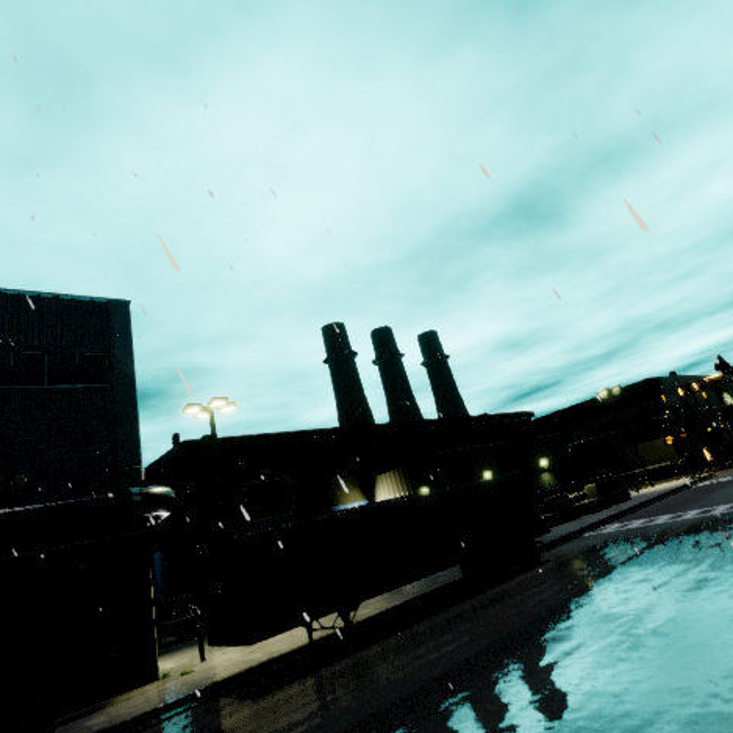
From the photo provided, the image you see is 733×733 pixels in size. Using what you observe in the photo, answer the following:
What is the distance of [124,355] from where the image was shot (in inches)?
841

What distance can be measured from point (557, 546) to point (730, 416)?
6121 cm

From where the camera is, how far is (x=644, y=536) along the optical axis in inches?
939

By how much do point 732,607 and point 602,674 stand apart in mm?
3974

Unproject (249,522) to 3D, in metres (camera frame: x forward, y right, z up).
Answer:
(33.64, -7.82, -9.97)

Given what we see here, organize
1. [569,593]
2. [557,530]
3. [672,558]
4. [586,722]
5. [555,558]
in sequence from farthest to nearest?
[557,530]
[555,558]
[672,558]
[569,593]
[586,722]

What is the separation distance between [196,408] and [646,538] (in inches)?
816

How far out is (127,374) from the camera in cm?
2118

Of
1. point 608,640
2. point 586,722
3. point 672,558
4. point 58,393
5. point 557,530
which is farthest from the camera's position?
point 557,530

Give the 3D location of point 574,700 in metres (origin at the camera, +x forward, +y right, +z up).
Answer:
(8.90, 3.34, -5.36)

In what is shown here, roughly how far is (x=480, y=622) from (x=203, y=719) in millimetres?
7934

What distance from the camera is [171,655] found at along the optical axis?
2424 cm

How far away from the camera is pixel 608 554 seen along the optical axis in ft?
71.6

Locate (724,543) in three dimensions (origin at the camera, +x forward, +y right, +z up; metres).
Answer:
(18.12, 12.01, -5.79)

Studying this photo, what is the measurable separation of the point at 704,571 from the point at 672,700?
8.61 metres

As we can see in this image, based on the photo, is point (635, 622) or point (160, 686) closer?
point (635, 622)

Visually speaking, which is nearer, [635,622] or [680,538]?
[635,622]

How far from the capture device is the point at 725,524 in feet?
71.0

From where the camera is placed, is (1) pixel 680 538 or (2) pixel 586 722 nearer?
(2) pixel 586 722

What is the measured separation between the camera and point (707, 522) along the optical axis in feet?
76.3

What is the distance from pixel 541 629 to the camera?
44.3ft

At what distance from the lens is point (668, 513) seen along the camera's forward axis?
98.5ft

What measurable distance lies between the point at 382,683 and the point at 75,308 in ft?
60.1
